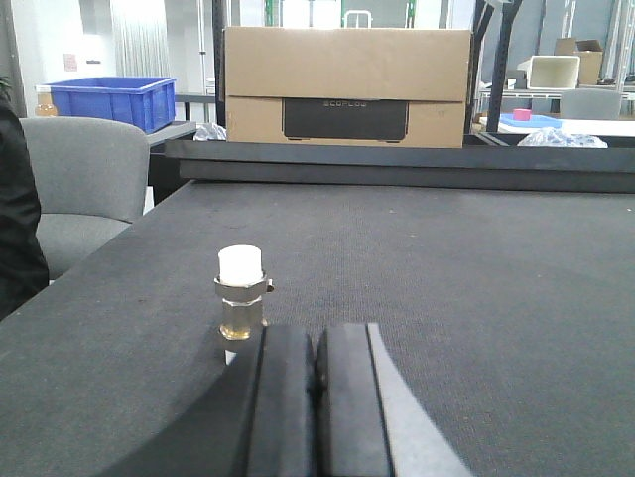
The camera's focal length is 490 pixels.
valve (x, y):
<243, 294>
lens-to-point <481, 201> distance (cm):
84.1
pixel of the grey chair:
<84, 188>
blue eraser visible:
N
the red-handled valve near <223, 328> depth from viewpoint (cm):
not visible
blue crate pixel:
<108, 98>
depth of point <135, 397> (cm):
33.9
